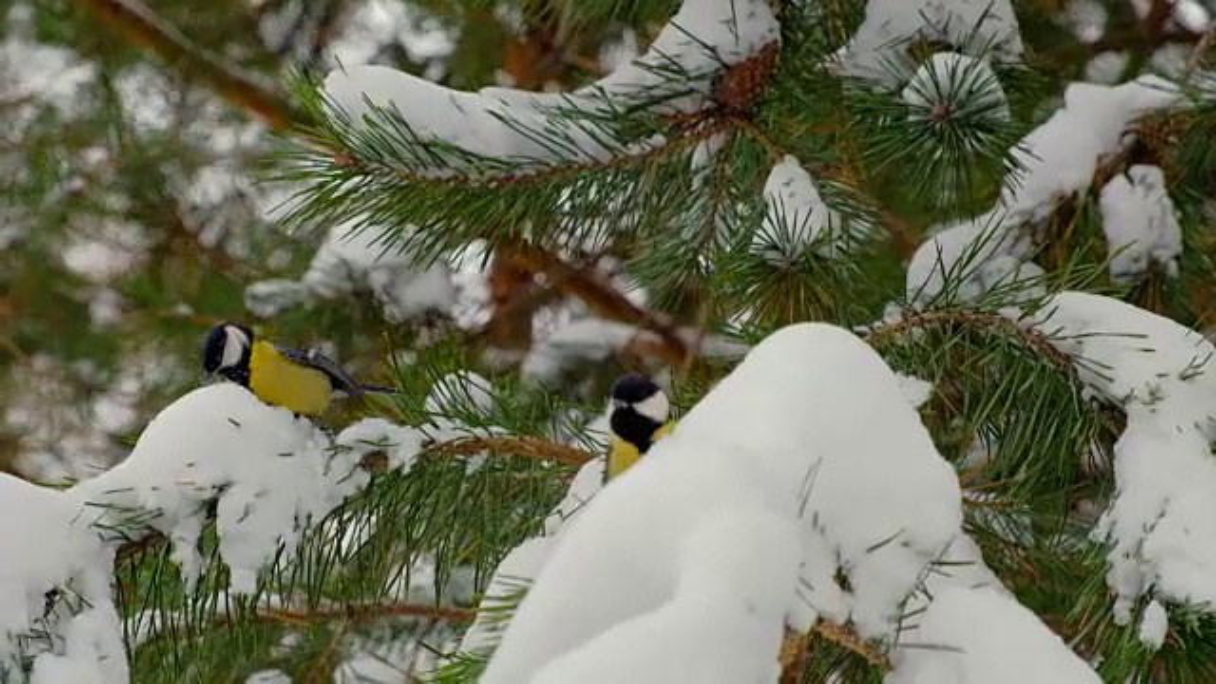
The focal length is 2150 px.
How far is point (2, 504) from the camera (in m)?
0.929
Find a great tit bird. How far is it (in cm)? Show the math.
Position in the image: (280, 371)
Edges: (204, 346), (394, 392)
Span in the image = √((394 - 204)² + (392 - 346)²) = 195 px
Real span ≈ 12.5 cm
Distance from the camera = focal length · real span / span in the image = 2150 · 12.5 / 195 = 137.8 cm
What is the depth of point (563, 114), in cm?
108.1
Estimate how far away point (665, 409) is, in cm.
107.0
